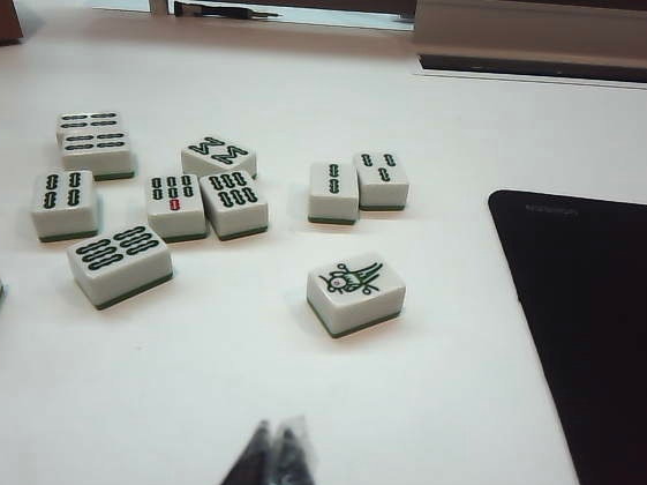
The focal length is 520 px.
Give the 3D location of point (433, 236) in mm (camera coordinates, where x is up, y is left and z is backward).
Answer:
(4, -72, -345)

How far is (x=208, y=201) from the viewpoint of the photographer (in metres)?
0.324

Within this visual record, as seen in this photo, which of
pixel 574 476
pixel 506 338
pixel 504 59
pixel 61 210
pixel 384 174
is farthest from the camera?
pixel 504 59

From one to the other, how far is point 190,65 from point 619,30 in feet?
1.714

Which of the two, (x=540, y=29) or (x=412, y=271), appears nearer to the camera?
(x=412, y=271)

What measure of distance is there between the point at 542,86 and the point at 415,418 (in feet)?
1.520

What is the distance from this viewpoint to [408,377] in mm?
253

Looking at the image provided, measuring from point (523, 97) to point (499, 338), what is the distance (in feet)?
1.158

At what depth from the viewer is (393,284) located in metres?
0.272

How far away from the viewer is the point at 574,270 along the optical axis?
0.322 metres

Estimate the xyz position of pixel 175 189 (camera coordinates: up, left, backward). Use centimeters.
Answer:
(3.3, 9.2, -32.6)

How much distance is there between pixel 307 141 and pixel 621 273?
0.249 m

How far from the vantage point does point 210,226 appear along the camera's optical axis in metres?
0.334

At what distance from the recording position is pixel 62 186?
32.0cm

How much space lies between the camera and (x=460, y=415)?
238 millimetres

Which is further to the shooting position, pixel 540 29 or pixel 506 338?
pixel 540 29

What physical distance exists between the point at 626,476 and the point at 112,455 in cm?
21.2

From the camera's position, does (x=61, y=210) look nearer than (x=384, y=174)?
Yes

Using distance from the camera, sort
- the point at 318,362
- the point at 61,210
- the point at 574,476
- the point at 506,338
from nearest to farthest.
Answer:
the point at 574,476 → the point at 318,362 → the point at 506,338 → the point at 61,210

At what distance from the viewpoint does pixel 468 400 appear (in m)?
0.245

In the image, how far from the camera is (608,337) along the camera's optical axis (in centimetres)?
28.0

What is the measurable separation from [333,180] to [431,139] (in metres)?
0.147

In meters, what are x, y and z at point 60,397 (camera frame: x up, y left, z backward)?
(-0.068, 0.115, -0.231)
